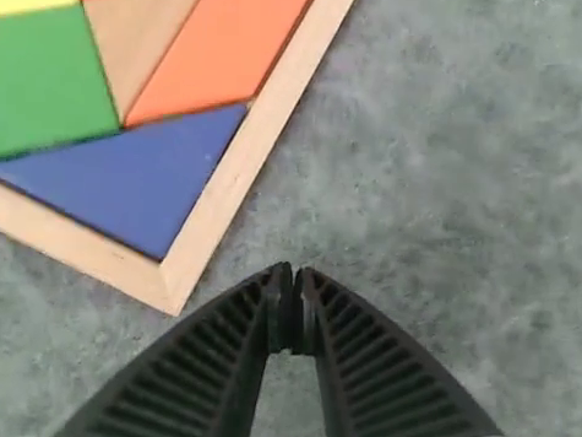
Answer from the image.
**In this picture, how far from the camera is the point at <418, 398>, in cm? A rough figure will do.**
About 9 cm.

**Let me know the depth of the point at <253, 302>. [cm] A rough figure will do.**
About 12 cm.

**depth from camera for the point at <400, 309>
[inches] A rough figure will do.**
About 7 in.

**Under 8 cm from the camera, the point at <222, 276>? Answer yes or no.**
No.

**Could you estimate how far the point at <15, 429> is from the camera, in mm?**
About 146 mm.

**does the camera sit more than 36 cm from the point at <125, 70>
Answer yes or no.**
No.

